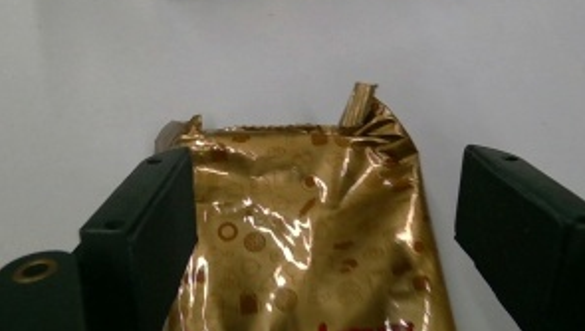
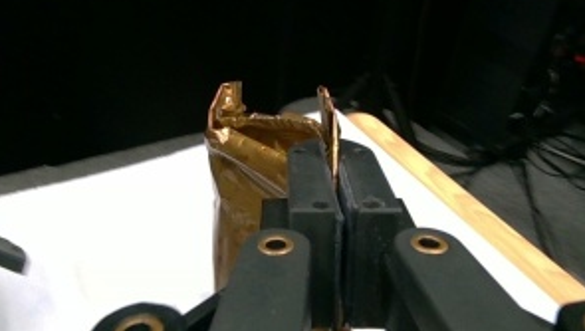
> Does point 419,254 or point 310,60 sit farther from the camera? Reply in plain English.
Given point 419,254 and point 310,60, the farther one from the lens is point 310,60.
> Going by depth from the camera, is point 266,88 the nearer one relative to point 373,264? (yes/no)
no
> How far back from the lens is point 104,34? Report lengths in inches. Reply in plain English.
Point 104,34 sits 44.9 inches from the camera.
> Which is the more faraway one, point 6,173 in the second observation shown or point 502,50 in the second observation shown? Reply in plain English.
Of point 6,173 in the second observation shown and point 502,50 in the second observation shown, the one farther from the camera is point 502,50 in the second observation shown.
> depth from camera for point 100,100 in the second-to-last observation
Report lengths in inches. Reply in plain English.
The depth of point 100,100 in the second-to-last observation is 6.8 inches.
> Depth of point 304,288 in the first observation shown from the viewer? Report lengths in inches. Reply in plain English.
Point 304,288 in the first observation shown is at a depth of 4.7 inches.
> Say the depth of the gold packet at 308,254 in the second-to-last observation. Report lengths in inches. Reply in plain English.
The gold packet at 308,254 in the second-to-last observation has a depth from the camera of 4.8 inches.
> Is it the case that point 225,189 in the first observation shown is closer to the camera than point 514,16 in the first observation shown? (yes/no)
yes
